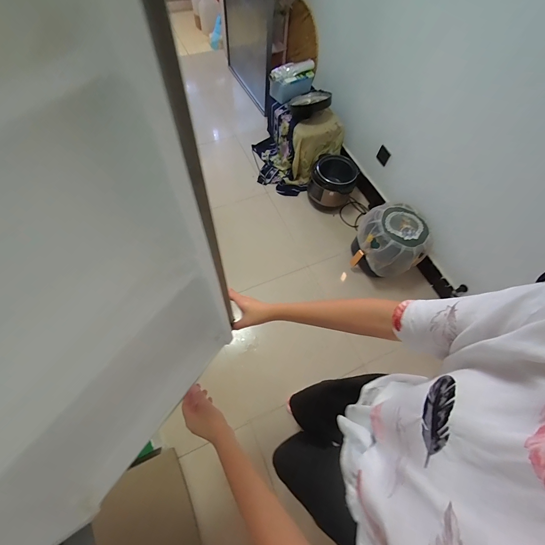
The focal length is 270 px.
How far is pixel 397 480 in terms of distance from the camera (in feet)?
0.916

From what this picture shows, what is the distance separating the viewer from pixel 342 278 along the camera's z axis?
159.3 centimetres

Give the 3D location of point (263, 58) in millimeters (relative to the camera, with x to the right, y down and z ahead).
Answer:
(-61, -1508, 1900)

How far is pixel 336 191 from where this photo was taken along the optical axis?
4.960 ft

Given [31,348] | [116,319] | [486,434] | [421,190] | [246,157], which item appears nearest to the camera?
[486,434]

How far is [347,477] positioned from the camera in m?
0.437

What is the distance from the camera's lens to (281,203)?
172.5 centimetres

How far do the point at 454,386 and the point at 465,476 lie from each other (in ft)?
0.242

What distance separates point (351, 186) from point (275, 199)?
1.569 feet

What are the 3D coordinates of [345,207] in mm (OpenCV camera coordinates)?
(463, -412, 1706)

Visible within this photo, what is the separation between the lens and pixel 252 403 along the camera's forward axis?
127.2 cm

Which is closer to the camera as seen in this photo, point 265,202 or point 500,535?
point 500,535

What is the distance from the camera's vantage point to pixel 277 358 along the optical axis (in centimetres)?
131.7

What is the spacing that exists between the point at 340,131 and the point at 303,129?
0.214 meters

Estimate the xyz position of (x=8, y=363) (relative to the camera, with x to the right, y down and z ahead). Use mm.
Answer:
(-407, 140, 416)

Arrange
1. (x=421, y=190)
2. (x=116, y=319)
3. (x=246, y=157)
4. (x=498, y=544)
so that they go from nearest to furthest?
(x=498, y=544) → (x=116, y=319) → (x=421, y=190) → (x=246, y=157)

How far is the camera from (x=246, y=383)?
1297 mm

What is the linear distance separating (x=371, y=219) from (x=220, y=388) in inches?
42.55

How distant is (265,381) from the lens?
130.3cm

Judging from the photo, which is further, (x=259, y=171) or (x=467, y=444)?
(x=259, y=171)

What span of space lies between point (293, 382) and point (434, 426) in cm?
111.1

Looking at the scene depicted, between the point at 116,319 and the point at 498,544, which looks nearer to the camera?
the point at 498,544

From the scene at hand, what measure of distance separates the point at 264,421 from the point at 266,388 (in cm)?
13.9
